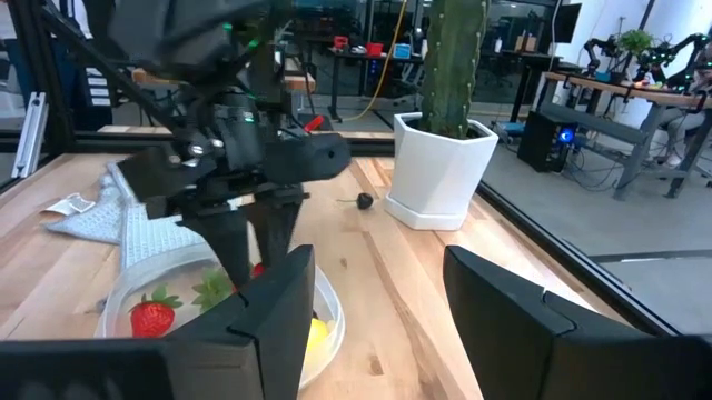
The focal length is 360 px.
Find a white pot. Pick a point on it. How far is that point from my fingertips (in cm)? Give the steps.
Where the fingertips would meet: pixel (389, 259), depth ≈ 10.9 cm
White pot: pixel (441, 162), depth ≈ 44.2 cm
Ahead = object depth - fingertip depth = 44.2 - 10.9 = 33.3 cm
Right of the fingertips ≈ 9.6 cm
Down from the fingertips ≈ -6.1 cm
Straight-line distance = sqrt(ahead^2 + right^2 + down^2) = sqrt(33.3^2 + 9.6^2 + (-6.1)^2) = 35.2 cm
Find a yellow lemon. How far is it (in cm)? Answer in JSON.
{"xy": [319, 333], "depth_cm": 25.2}
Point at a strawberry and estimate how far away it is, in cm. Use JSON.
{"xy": [151, 312], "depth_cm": 28.3}
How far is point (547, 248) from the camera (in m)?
0.46
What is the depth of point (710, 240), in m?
2.30
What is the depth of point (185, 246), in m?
0.40
